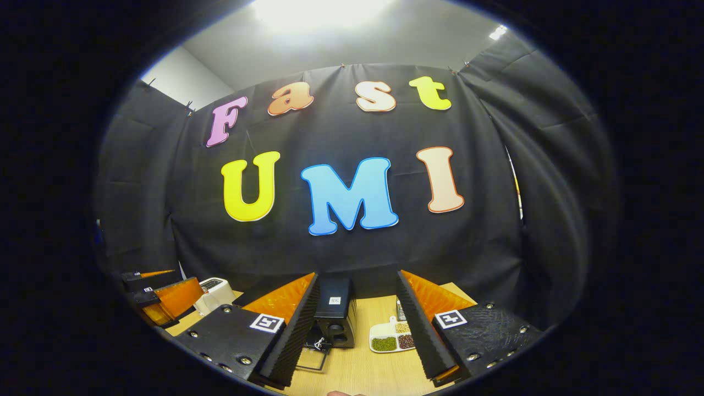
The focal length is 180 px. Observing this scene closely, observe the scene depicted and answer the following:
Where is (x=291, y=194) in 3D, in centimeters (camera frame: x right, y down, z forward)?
(-25.0, -3.4, 67.7)

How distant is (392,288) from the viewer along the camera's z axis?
65.9 cm

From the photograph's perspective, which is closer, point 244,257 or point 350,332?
point 350,332

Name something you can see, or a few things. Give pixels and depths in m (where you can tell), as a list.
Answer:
- door (311, 357)
- oven (334, 319): 0.323 m
- worktop (363, 369)
- white divided tray (391, 340)

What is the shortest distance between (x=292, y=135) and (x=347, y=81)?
1.491 ft

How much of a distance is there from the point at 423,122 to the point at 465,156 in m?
0.27

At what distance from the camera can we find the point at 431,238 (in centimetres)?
66.9

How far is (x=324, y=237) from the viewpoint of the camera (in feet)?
2.21

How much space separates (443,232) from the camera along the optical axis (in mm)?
669

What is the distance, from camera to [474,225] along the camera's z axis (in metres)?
0.66

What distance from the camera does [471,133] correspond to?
2.241 ft

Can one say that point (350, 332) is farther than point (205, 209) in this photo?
No

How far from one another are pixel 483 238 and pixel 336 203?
703 mm

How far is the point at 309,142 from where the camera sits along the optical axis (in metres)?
0.69

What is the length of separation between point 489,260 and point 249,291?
3.378ft

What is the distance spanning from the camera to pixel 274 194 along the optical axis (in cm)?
67.4

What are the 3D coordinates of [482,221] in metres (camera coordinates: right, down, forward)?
(0.600, 0.103, 0.657)
